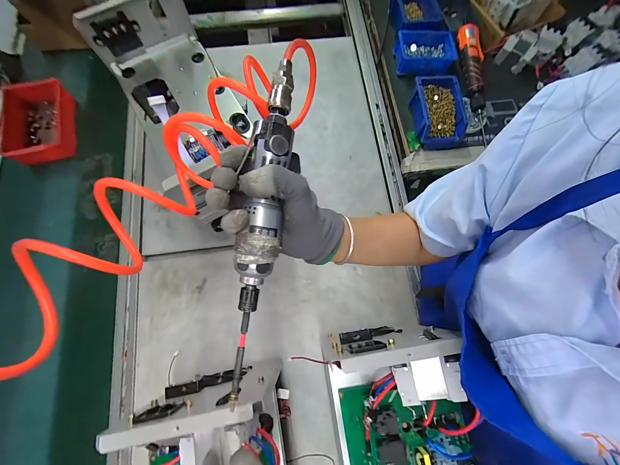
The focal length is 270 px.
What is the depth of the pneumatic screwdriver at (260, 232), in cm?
25.8
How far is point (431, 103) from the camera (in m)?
0.618
